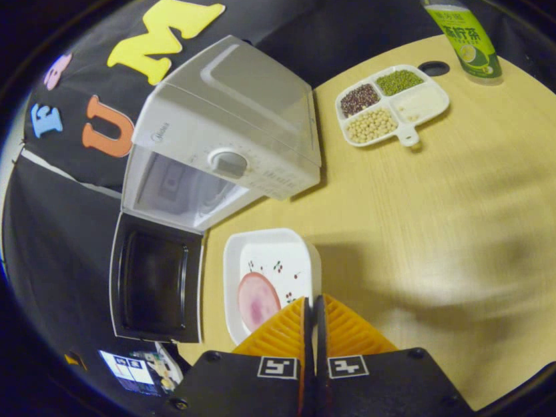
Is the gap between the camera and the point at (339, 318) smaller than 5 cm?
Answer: No.
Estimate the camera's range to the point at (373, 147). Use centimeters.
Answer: 23.5
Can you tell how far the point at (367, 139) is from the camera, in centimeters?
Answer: 22.8
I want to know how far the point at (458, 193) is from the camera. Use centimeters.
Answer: 14.2
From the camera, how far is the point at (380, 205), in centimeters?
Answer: 20.5
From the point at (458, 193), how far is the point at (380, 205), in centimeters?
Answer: 8.5
